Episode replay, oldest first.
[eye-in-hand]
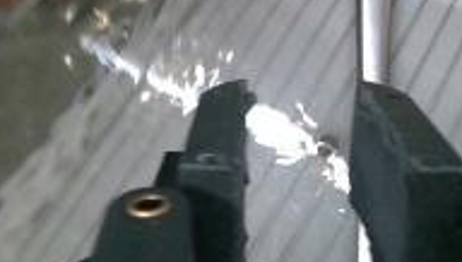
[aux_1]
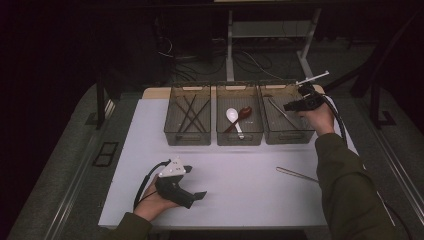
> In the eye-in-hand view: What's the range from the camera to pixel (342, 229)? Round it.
approximately 17 centimetres
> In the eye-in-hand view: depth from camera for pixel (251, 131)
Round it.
approximately 19 centimetres
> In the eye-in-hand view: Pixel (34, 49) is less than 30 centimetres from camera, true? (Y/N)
Y
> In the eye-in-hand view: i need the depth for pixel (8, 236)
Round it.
approximately 19 centimetres
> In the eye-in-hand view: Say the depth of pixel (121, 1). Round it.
approximately 18 centimetres
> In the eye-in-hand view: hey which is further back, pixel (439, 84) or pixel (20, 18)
pixel (439, 84)
